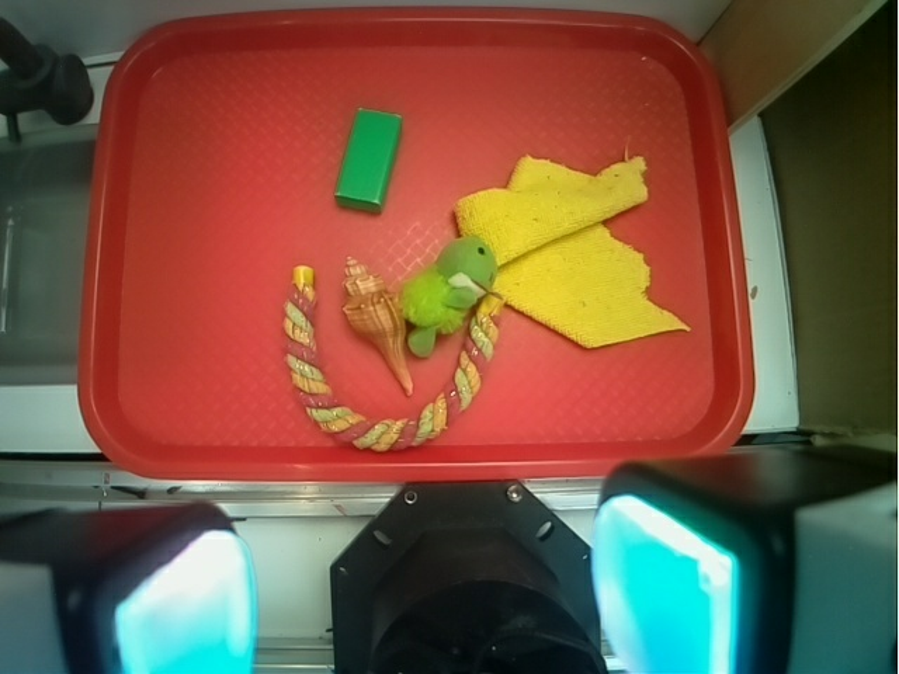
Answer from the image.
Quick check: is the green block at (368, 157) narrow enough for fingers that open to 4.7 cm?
Yes
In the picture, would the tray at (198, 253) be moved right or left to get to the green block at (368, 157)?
Right
